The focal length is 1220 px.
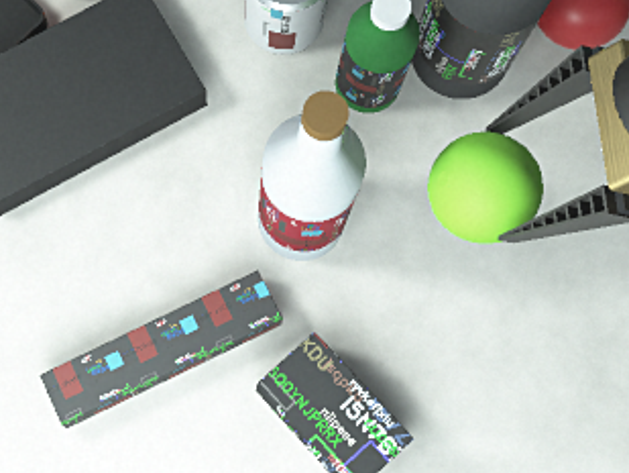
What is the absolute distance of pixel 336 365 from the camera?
3.318ft

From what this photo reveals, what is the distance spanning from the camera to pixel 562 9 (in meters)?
1.094

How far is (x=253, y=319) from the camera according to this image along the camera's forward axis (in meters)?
1.043

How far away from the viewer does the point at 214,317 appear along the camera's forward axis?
104.1cm

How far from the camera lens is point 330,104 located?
81.2 cm

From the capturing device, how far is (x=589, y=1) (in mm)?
1088

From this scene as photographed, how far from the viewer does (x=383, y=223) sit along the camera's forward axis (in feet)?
3.636

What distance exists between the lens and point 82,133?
1063 mm

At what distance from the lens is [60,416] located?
1.014 metres
